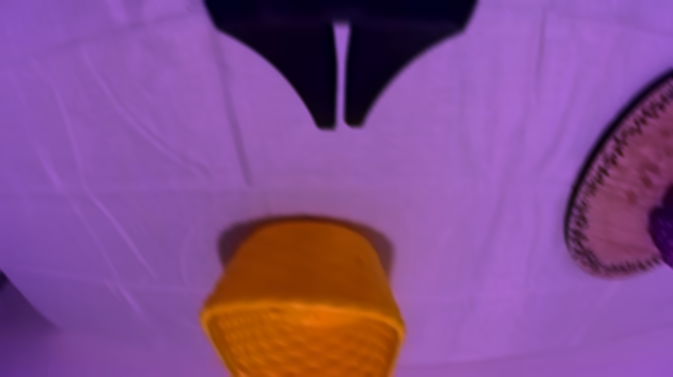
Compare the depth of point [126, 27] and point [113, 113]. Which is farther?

Point [113, 113] sits farther back.

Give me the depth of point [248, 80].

Its depth is about 27.5 centimeters.

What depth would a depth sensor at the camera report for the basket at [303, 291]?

About 28.2 centimeters from the camera.

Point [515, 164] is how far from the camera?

Around 30.7 centimeters.

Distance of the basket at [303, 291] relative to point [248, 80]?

roughly 16.1 centimeters

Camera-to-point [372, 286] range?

Maybe 30.1 centimeters.

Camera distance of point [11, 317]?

About 62.6 centimeters.

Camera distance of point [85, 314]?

54.9 centimeters, roughly.

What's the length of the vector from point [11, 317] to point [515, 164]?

About 97.4 centimeters.

